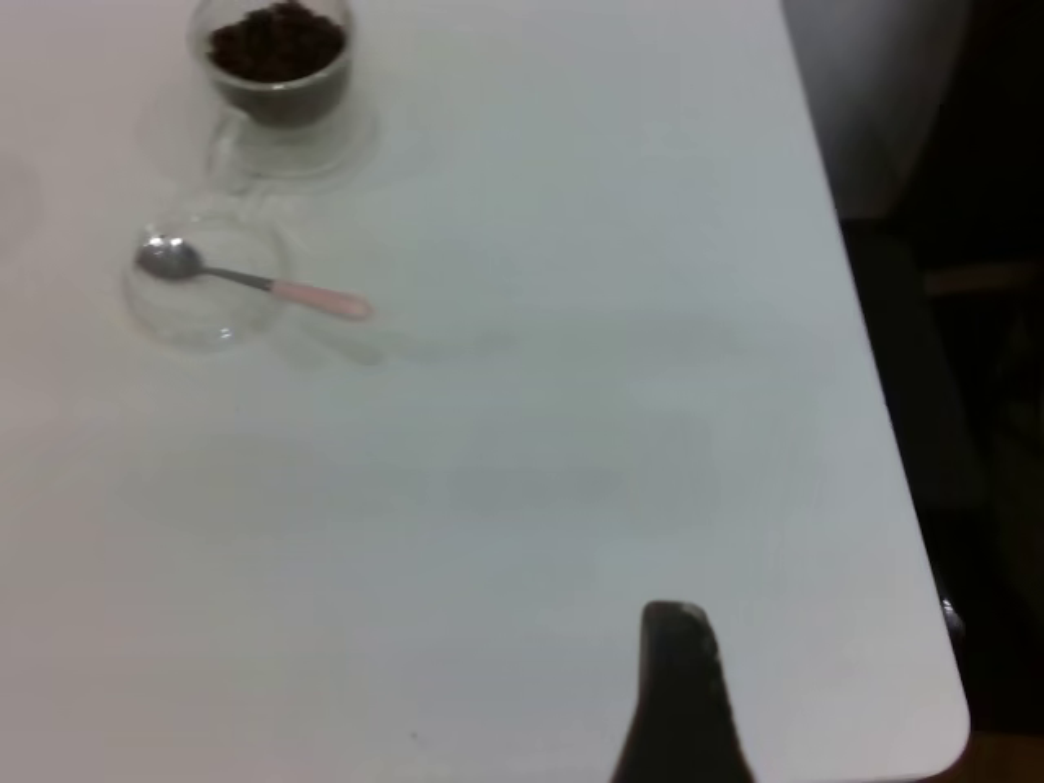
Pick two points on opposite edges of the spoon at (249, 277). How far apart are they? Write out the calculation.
Actual size ≈ 12.9 cm
Edge pixels: (139, 250), (370, 308)
Apparent size = √((370 − 139)² + (308 − 250)²) = 238 px
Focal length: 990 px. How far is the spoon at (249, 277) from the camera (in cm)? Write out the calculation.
Distance = focal length × actual size / apparent size = 990 × 12.9 / 238 = 53.7 cm
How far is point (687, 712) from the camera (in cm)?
9.8
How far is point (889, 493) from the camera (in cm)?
49.6
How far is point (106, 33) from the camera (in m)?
0.61
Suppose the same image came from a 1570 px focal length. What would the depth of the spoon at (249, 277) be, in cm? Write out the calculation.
Distance = focal length × actual size / apparent size = 1570 × 12.9 / 238 = 85.1 cm
